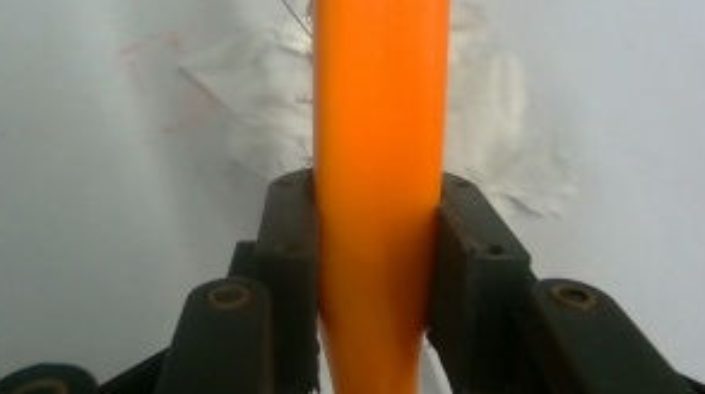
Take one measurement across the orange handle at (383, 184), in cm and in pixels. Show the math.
Real size ≈ 2.1 cm
Opposite edges: (316, 184), (439, 184)
Size in the image = 439 - 316 = 123 px
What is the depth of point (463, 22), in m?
0.248
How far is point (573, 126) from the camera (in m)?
0.243
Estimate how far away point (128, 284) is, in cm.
21.0
